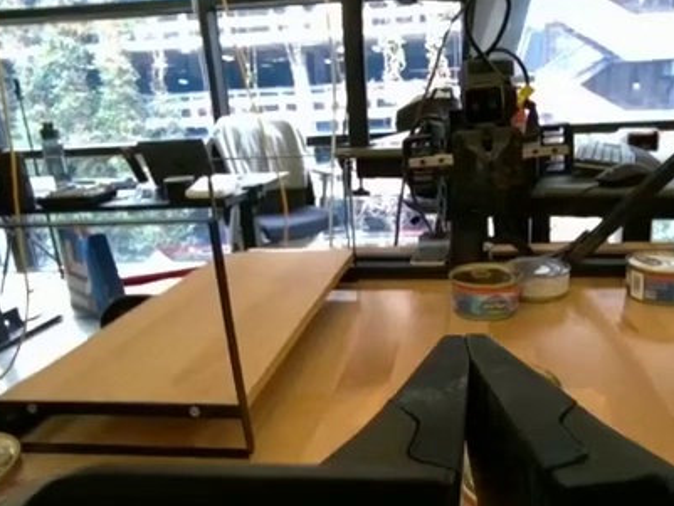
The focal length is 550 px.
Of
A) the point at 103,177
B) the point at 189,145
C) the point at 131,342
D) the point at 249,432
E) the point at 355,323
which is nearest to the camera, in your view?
the point at 249,432

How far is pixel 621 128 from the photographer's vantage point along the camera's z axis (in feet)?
8.91

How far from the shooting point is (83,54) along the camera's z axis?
3.11 metres

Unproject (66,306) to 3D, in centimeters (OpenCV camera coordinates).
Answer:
(-157.1, 32.0, 343.4)

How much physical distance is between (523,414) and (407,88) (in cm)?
299.2

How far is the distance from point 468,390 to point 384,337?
51.6 cm

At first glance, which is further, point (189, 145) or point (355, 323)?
point (189, 145)

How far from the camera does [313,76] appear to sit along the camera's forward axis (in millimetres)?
3005

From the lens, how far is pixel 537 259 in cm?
68.1

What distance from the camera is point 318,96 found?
3028 millimetres

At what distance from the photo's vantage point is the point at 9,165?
2.31 metres

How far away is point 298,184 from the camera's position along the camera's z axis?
9.933ft

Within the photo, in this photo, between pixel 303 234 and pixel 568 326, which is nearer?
pixel 568 326

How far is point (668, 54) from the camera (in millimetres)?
2583

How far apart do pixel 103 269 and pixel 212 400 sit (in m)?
3.12

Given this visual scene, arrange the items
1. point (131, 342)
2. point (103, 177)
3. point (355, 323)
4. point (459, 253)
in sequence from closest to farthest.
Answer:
point (131, 342), point (355, 323), point (459, 253), point (103, 177)

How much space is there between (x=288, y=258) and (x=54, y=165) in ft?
7.96

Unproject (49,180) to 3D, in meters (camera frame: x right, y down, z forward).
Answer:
(-1.245, -0.315, 2.582)

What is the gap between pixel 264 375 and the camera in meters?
0.45

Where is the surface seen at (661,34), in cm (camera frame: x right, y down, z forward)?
(164.1, -111.4, 256.6)

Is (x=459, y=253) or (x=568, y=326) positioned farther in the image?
(x=459, y=253)

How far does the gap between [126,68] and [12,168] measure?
3.511 feet

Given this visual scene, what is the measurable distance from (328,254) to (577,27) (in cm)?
252.2
